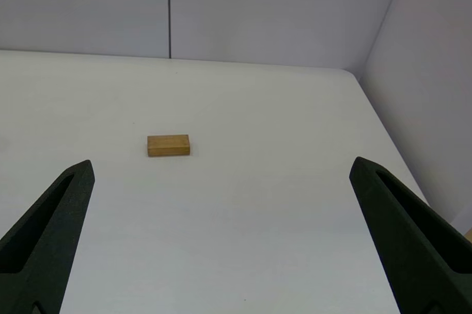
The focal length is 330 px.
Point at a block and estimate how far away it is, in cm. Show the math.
Pixel: (165, 144)
Edge pixels: (147, 146), (189, 144)
Size in pixels = √((189 − 147)² + (146 − 144)²) = 42 px
Real size ≈ 5.6 cm
Depth = focal length × real size / size in pixels = 330 × 5.6 / 42 = 44.0 cm
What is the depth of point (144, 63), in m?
0.659
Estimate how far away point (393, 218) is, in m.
0.095
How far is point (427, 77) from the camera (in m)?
0.466
